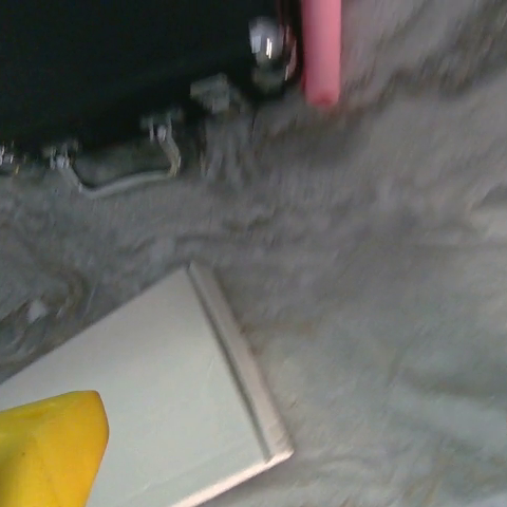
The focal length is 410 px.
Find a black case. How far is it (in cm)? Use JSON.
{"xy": [67, 74], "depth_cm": 27.7}
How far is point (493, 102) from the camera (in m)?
0.246
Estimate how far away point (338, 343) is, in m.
0.259
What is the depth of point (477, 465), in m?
0.225
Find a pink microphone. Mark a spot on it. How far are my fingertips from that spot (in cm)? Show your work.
Where the fingertips would meet: pixel (309, 410), depth: about 9.3 cm
Pink microphone: pixel (320, 15), depth: about 26.2 cm
Forward = object depth - fingertip depth = 26.2 - 9.3 = 16.9 cm
Right of the fingertips: about 0.9 cm
Down from the fingertips: about -18.8 cm
Straight-line distance = sqrt(forward^2 + right^2 + down^2) = sqrt(16.9^2 + 0.9^2 + (-18.8)^2) = 25.3 cm
